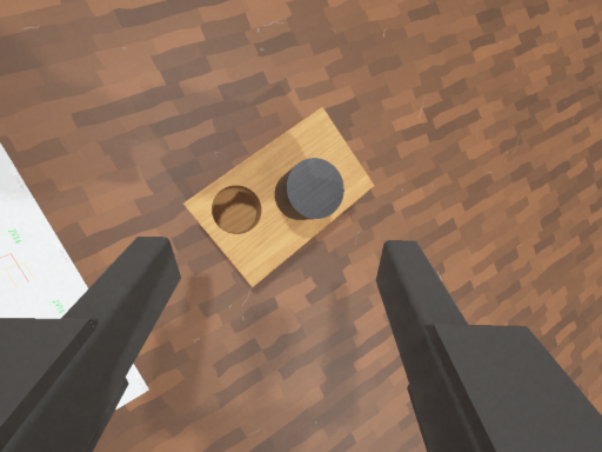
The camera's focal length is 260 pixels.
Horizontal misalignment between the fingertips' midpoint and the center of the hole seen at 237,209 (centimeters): 2.8 cm
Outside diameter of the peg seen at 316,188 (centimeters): 3.1 cm
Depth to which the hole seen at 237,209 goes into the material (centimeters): 2.7 cm
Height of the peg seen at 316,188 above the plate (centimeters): 3.2 cm
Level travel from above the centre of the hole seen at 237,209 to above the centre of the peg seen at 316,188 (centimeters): 3.9 cm
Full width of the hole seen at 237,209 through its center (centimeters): 2.9 cm
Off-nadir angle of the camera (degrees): 17°
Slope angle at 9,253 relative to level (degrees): 0°
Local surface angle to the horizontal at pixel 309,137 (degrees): 0°
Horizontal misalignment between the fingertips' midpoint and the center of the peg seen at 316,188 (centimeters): 4.1 cm
